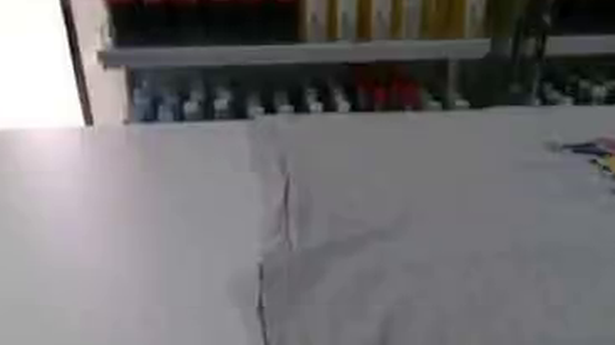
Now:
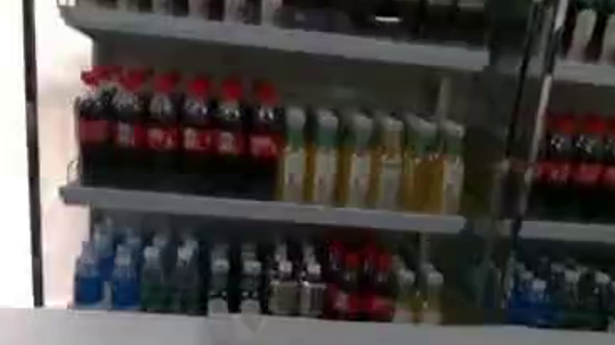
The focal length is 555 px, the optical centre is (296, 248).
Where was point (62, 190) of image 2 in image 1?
[99, 54]
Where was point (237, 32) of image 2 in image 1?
out of view
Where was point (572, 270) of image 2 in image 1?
[600, 85]
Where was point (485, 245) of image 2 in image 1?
[510, 69]
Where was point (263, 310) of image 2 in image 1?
hidden
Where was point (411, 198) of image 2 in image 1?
[434, 25]
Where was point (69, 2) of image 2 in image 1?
out of view
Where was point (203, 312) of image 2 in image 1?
hidden
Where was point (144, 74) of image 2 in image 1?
out of view
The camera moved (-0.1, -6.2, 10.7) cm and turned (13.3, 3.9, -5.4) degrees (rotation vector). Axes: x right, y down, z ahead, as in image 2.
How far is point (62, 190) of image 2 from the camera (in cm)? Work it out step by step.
Match in image 1: (99, 54)
Lens distortion: small
Corrected for the turn = (99, 54) rotated by (-13.3, -3.9, 5.4) degrees = (80, 168)
Disparity in y = 168 − 190 = -22 px
Pixels from centre = 168 − 248 = -80 px
Depth = (focal length × move down − pixels from centre × move ahead) / disparity = (555 × (-6.2) − (-80) × 10.7) / (-22) = (-3441 − (-856)) / (-22) = -2585 / (-22) = 117.5 cm
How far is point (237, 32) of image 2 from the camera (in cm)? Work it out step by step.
Match in image 1: out of view, so can't triangulate
Depth by eye ≈ 112.9 cm
